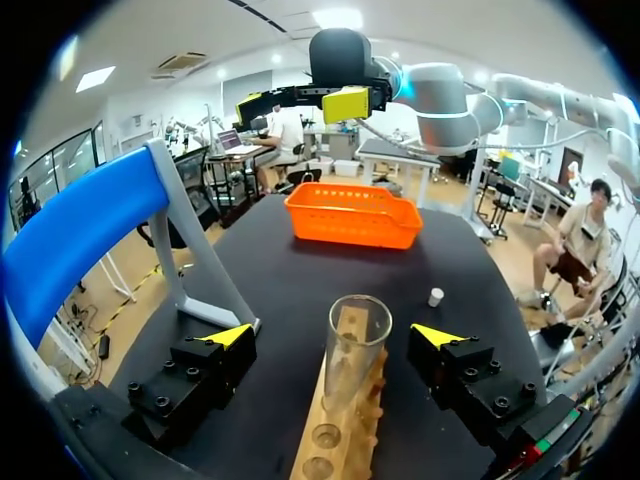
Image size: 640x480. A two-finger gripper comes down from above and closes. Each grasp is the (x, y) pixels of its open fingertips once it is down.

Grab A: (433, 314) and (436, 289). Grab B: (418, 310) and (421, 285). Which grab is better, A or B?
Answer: A

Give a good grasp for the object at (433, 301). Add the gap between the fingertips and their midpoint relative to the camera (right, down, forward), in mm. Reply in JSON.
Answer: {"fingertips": [[423, 295], [444, 306]], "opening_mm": 43, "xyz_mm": [175, 87, 322]}

